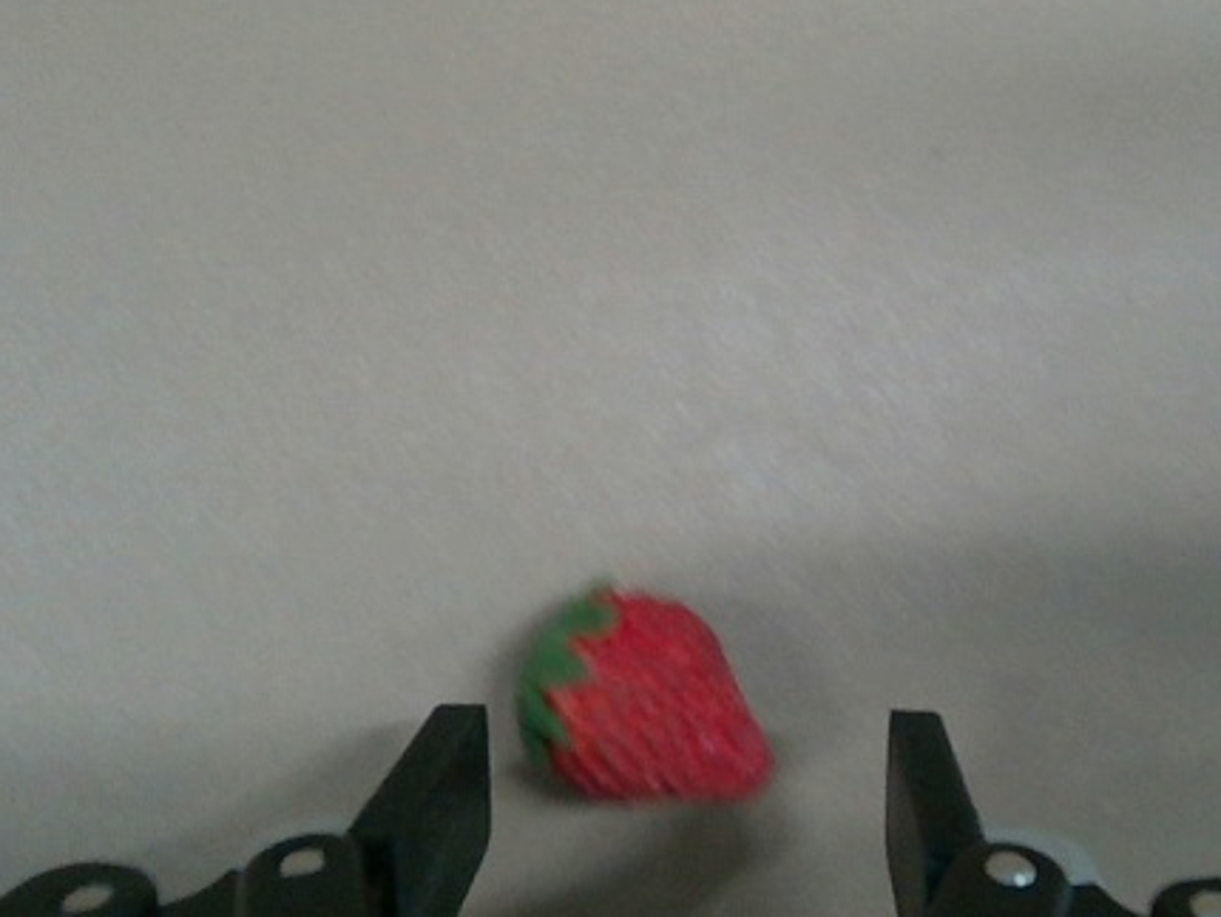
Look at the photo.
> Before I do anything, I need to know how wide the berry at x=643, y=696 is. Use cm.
3.4 centimetres
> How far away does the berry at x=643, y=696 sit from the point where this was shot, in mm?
165 millimetres
